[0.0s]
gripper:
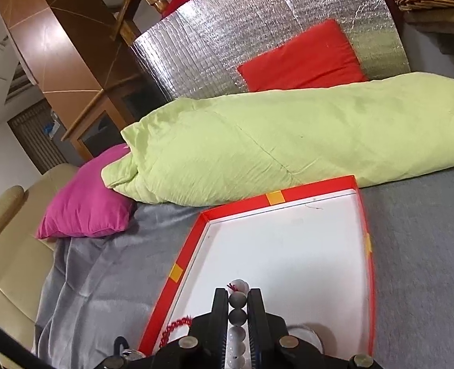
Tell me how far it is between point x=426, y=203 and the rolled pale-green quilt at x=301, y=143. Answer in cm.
approximately 19.4 cm
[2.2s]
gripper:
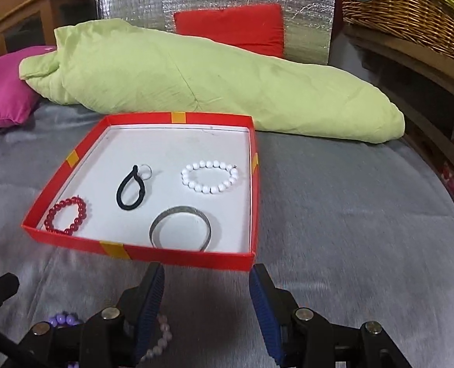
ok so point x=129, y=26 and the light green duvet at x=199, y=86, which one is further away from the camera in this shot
point x=129, y=26
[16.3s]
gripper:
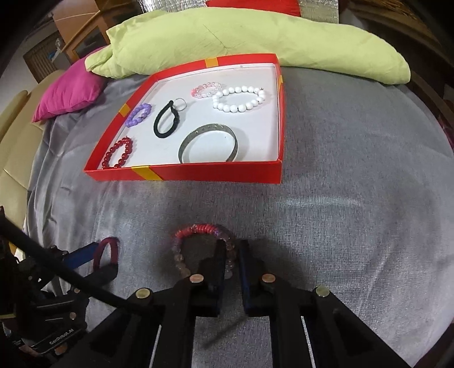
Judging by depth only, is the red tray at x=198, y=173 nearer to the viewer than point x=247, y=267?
no
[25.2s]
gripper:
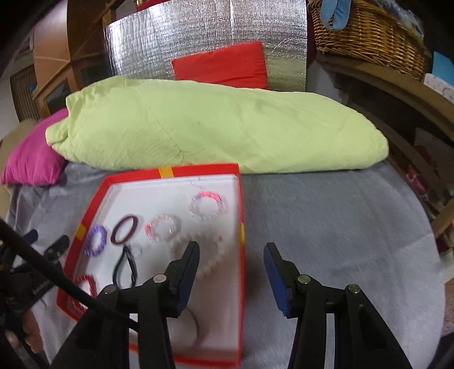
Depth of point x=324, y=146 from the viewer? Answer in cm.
approximately 24.8 cm
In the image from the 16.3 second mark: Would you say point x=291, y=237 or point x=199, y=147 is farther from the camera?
point x=199, y=147
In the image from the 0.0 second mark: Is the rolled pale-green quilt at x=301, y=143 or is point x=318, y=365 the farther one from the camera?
the rolled pale-green quilt at x=301, y=143
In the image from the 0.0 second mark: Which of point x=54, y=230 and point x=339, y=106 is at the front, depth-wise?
point x=339, y=106
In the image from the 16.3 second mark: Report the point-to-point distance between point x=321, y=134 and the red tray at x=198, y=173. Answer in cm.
approximately 13.7 cm
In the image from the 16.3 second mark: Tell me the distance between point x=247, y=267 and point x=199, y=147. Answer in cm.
approximately 13.5 cm
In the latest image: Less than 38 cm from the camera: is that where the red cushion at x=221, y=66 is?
no
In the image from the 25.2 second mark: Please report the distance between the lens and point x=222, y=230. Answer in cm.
approximately 22.0 cm
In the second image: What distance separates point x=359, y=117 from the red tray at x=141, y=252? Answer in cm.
approximately 40.6 cm
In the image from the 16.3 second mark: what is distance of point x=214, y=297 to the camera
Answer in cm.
approximately 7.1 cm
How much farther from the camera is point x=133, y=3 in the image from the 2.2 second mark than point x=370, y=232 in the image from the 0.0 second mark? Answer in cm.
49.4 cm
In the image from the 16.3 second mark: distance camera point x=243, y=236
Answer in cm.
approximately 13.3 cm
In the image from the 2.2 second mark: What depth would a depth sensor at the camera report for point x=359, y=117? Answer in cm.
approximately 37.6 cm
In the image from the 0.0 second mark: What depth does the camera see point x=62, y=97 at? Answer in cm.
approximately 92.3 cm
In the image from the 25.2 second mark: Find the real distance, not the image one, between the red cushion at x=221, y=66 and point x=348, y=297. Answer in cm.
approximately 79.6 cm
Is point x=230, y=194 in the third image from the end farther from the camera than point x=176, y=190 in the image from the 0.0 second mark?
no
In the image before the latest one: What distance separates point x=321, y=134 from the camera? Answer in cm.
approximately 16.3 cm
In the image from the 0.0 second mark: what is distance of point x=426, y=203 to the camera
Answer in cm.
approximately 23.1 cm
